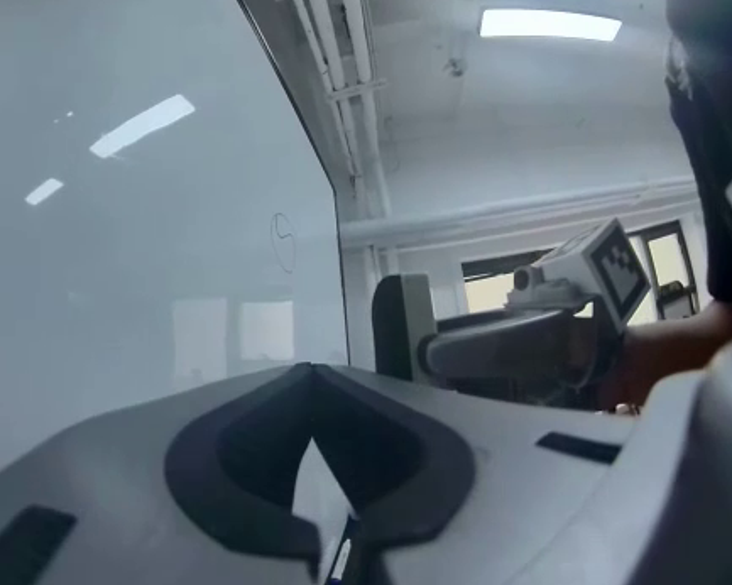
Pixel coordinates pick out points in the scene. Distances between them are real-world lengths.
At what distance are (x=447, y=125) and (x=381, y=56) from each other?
1.138 meters

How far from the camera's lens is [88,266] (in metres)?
0.074

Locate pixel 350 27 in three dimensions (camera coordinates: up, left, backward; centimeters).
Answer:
(138.9, 0.7, -91.9)

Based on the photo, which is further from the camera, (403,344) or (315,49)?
(315,49)

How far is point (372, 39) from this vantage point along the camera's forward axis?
132.1cm

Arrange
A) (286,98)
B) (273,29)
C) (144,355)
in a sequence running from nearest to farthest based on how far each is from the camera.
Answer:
1. (144,355)
2. (286,98)
3. (273,29)

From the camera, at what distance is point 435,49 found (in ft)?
5.061

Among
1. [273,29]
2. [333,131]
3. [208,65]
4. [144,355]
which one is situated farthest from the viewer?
[333,131]

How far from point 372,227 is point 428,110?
1535 millimetres

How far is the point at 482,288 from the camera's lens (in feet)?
8.449

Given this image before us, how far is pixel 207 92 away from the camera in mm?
149

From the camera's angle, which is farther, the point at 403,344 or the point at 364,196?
the point at 364,196

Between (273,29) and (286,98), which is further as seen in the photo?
(273,29)

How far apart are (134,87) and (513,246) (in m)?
2.994

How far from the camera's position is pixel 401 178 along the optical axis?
2329 millimetres

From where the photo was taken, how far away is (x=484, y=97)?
2.123 meters

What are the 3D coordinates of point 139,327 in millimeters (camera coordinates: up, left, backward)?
(-24, 117, -104)

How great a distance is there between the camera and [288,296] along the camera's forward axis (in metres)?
0.319

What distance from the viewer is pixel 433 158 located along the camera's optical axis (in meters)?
2.365

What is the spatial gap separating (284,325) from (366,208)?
6.952 ft

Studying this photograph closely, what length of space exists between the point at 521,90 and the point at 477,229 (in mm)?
1684

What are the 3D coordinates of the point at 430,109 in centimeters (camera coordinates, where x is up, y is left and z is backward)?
(185.0, -75.1, -223.8)

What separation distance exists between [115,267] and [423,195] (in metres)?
2.488
